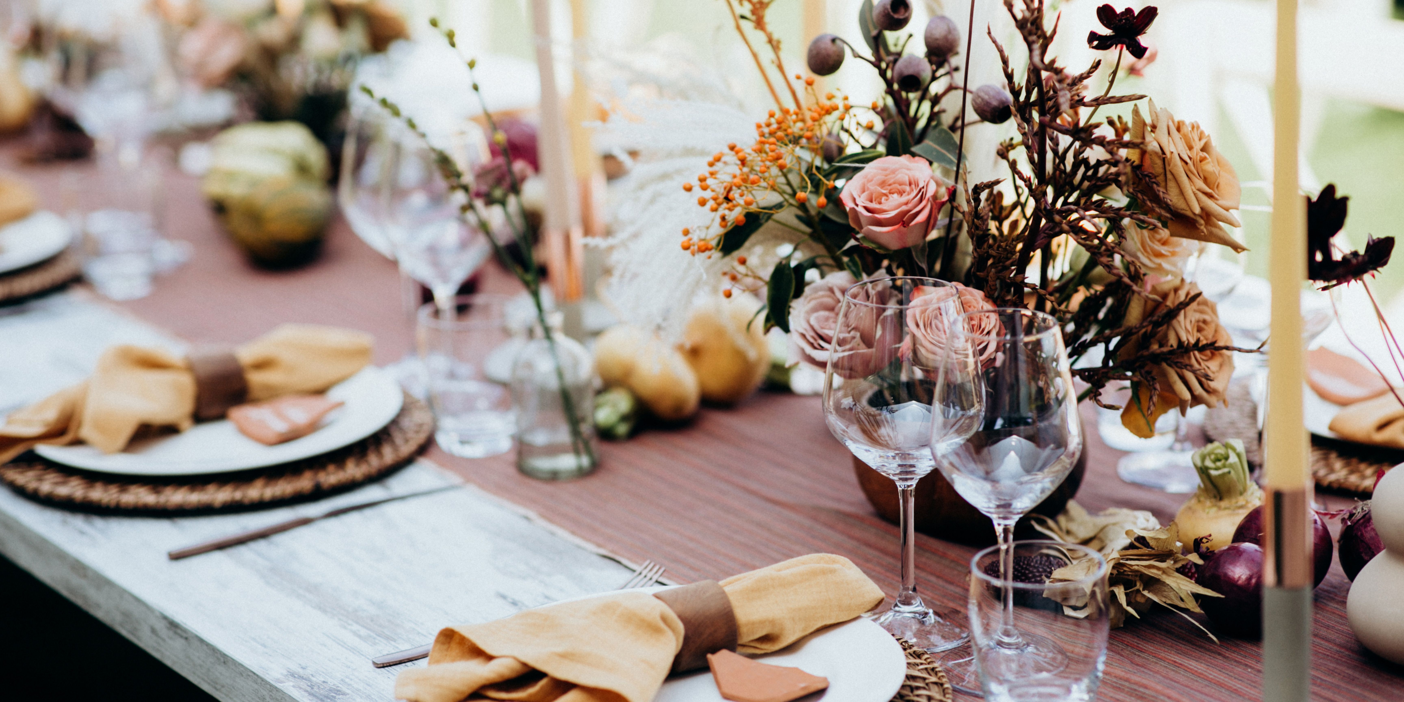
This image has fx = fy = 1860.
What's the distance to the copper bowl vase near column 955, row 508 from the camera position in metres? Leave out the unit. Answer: 1.20
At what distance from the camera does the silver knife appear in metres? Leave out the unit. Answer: 1.26
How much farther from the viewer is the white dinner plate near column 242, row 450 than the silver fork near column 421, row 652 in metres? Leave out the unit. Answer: 0.26
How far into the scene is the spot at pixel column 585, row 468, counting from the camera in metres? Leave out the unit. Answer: 1.36
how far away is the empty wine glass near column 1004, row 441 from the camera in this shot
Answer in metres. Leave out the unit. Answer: 1.02
